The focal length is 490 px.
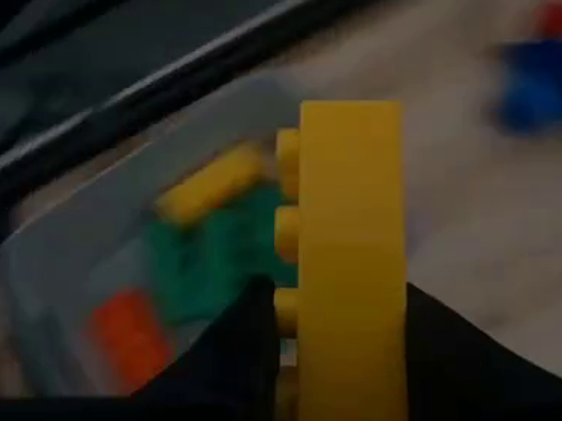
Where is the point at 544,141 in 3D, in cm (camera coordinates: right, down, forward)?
(18.2, -4.7, 33.3)

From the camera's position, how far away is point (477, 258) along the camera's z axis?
314mm

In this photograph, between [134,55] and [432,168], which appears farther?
[134,55]

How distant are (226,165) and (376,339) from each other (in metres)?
0.24

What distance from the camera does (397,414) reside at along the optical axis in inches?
3.31

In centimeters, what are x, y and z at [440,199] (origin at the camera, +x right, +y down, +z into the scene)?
(10.8, -0.8, 33.0)

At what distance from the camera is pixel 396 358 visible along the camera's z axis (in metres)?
0.09

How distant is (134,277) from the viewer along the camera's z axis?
13.00 inches

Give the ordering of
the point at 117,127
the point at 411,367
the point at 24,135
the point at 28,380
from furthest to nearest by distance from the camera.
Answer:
the point at 24,135 > the point at 117,127 > the point at 28,380 > the point at 411,367

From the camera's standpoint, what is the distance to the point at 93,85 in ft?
4.71

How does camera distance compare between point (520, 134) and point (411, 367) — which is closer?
point (411, 367)

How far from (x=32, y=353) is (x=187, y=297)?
0.10m

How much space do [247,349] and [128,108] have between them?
1.061ft

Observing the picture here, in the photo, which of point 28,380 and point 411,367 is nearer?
point 411,367

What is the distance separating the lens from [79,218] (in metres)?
0.30

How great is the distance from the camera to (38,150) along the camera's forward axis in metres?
0.36

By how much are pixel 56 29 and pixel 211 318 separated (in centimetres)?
151.6

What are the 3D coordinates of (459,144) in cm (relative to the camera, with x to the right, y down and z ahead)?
(12.5, -4.6, 34.0)

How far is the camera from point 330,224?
9.1cm

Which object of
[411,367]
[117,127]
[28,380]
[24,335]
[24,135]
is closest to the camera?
[411,367]

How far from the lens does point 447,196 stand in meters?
0.33

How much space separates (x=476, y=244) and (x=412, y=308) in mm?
252

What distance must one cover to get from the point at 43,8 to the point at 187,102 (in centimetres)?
145.4
